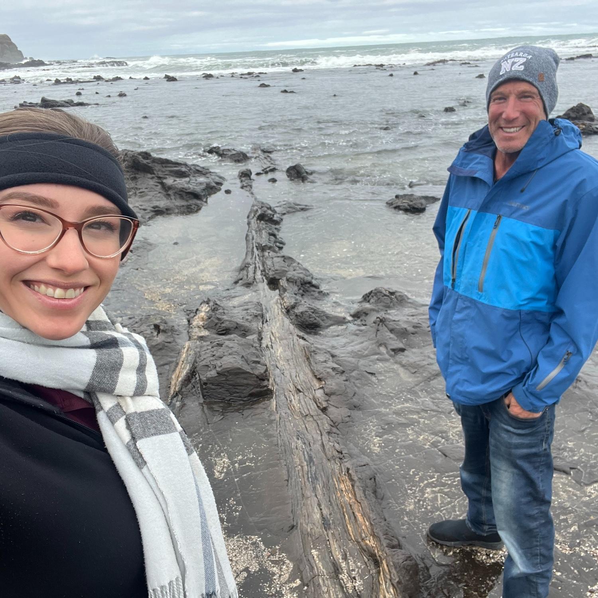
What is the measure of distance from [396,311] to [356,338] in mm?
761

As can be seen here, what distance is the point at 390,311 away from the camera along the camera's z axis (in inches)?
226

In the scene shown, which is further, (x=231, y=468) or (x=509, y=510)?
(x=231, y=468)

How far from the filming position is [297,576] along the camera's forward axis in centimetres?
258

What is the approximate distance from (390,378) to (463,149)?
102 inches

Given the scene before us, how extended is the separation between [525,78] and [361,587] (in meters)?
2.64

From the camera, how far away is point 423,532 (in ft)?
10.0

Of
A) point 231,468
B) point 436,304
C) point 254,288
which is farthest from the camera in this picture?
point 254,288

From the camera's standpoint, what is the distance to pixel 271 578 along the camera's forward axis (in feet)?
8.52

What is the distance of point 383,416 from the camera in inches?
162

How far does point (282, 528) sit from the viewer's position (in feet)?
9.51

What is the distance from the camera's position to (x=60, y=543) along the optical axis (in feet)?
3.56

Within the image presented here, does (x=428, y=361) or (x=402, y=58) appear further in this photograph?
(x=402, y=58)

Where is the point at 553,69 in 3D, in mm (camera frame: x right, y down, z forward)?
(1257, -1129, 2322)

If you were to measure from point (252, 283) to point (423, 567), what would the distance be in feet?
13.9

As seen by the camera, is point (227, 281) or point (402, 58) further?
point (402, 58)

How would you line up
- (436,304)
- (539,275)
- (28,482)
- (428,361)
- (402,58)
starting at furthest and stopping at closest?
(402,58), (428,361), (436,304), (539,275), (28,482)

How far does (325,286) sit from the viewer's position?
21.9 feet

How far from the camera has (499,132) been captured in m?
2.29

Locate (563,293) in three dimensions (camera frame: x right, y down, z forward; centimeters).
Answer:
(115, -2, 205)

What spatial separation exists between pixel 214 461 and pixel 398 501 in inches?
53.3

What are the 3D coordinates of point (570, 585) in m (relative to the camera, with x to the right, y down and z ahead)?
(1.55, 1.64, 2.70)

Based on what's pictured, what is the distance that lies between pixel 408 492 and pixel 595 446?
1.58m
